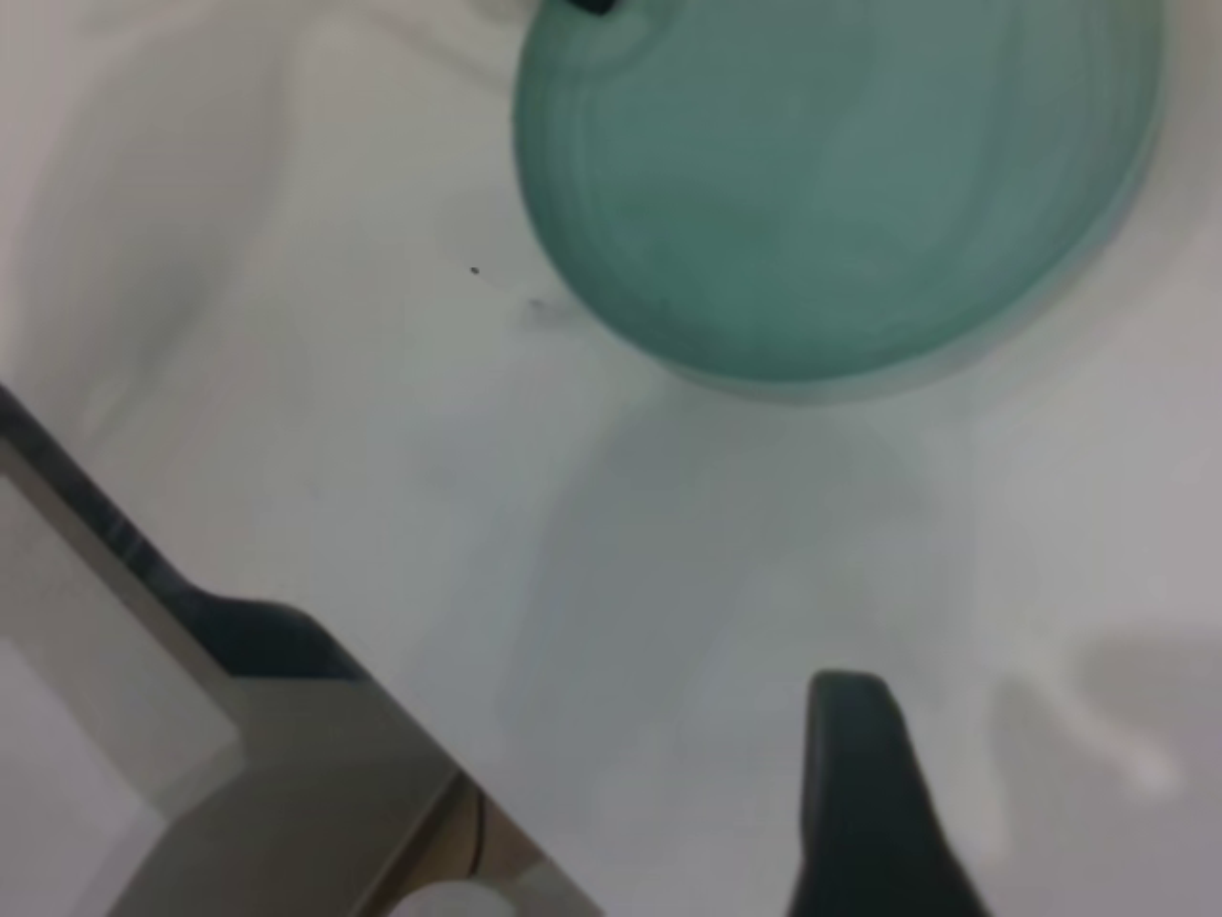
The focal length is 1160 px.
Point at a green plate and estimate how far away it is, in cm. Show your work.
Location: (842, 172)
Edges: (524, 201), (1131, 201)
Span in pixels = 1131 - 524 = 607 px
Real span ≈ 18.7 cm
Depth = focal length · real span / span in pixels = 1160 · 18.7 / 607 = 35.7 cm
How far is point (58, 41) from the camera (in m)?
0.54
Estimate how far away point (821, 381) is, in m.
0.35
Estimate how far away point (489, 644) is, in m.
0.39
